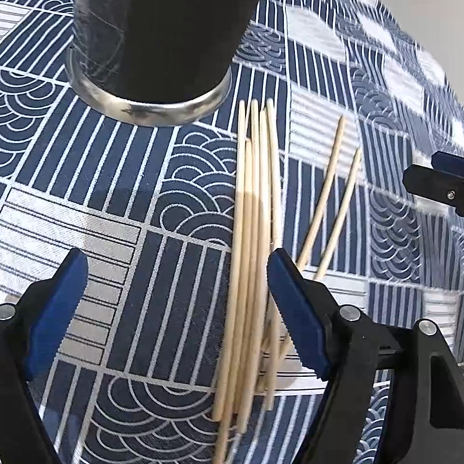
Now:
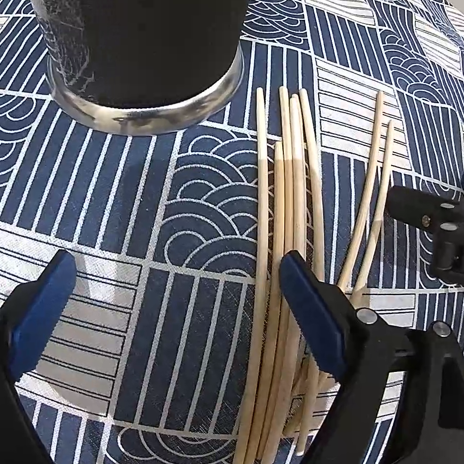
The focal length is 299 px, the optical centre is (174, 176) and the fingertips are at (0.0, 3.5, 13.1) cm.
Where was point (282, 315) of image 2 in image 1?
[252, 280]
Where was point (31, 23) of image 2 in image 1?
[52, 19]
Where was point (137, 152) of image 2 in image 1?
[141, 138]
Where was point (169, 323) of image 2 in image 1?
[160, 278]
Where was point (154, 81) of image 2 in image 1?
[164, 82]
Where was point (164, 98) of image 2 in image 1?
[169, 98]
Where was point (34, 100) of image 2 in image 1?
[53, 85]
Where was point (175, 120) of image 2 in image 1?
[173, 117]
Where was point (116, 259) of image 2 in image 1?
[120, 221]
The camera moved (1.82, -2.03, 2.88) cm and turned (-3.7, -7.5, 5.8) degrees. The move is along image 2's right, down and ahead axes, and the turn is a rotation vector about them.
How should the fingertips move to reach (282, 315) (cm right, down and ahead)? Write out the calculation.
Same point in image 1: (252, 280)
Lens distortion: too large to triangulate
Depth ≈ 11.2 cm
Right of the camera ≈ 4.6 cm
Down from the camera ≈ 5.9 cm
Offset = (right, down, depth) - fingertips = (4.6, 5.9, 11.2) - (0.0, 3.5, 13.1) = (4.6, 2.4, -1.9) cm
Would closing now pinch that exact spot? no
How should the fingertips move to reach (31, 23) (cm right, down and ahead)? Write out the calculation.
Same point in image 1: (52, 19)
Lens distortion: noticeable, but triangulation still works here
With the camera's turn undone = (52, 19) rotated by (3.7, 7.5, -5.8) degrees = (76, 13)
Disparity in x = 76 - 31 = 45 px
Pixels from centre = 76 - 174 = -98 px
Depth = (focal length · move right - pixels from centre · move ahead) / disparity = (299 · 1.82 - (-98) · 2.88) / 45 = (544.18 - (-282.24)) / 45 = 826.42 / 45 = 18.4 cm
Right of the camera ≈ -10.7 cm
Down from the camera ≈ -11.4 cm
Offset = (right, down, depth) - fingertips = (-10.7, -11.4, 18.4) - (0.0, 3.5, 13.1) = (-10.7, -14.9, 5.3) cm
Would closing now pinch that exact spot? no
